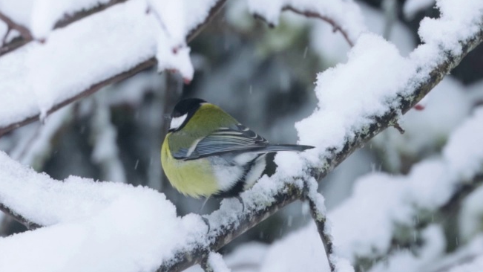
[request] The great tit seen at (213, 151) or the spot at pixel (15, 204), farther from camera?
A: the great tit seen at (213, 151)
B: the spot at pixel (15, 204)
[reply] A
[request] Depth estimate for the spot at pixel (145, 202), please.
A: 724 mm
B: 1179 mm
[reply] A
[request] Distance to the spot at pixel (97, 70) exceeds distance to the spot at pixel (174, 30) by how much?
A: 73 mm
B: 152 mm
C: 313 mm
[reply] B
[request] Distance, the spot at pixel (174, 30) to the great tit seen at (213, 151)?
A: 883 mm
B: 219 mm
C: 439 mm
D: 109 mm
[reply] C
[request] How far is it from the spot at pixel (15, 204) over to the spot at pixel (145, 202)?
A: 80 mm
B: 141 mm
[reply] A
